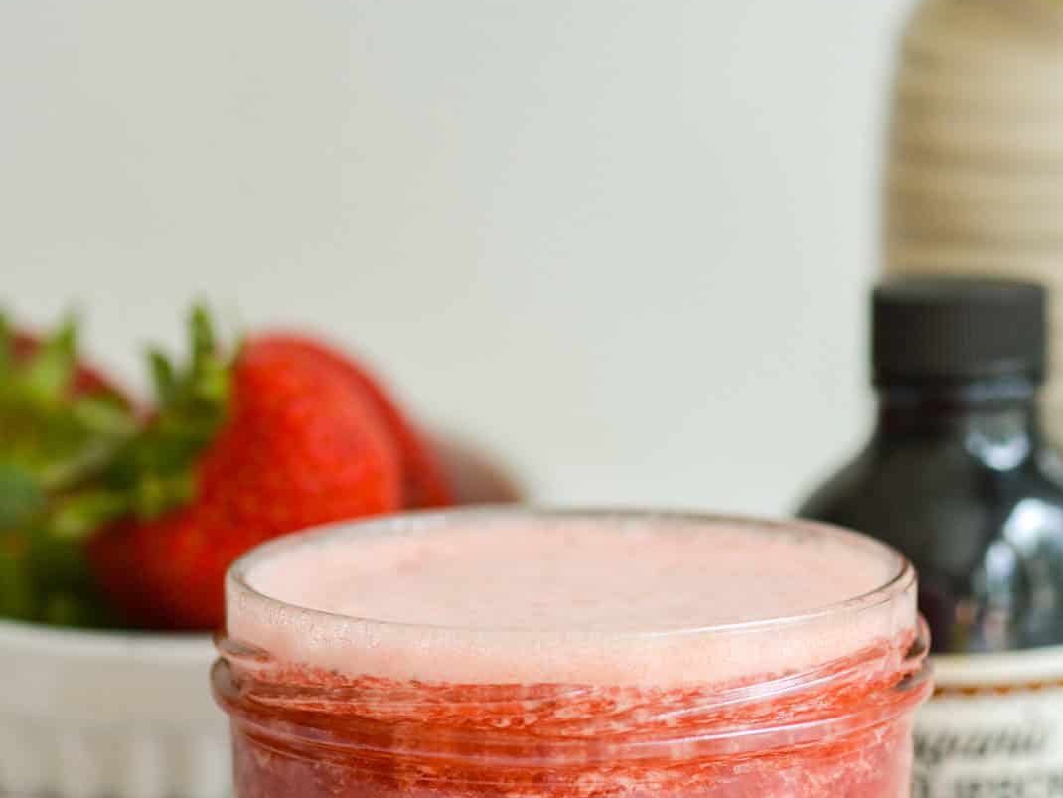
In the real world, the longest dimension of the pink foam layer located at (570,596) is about 7.6 cm.
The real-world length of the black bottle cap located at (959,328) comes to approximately 2.2 cm.
